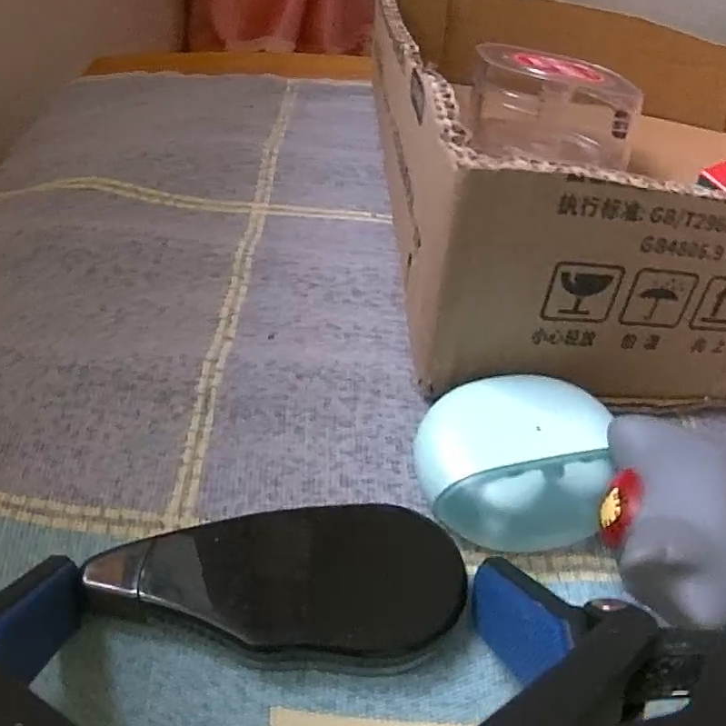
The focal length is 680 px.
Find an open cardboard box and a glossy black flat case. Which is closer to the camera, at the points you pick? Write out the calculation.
Open cardboard box: at (651, 305), depth ≈ 16.0 cm
Glossy black flat case: at (314, 587), depth ≈ 13.8 cm
Depths: 13.8 < 16.0
Closer: glossy black flat case
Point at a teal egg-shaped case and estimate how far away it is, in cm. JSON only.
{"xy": [505, 469], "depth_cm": 15.1}
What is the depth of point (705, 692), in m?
0.07
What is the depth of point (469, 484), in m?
0.15
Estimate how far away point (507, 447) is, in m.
0.15
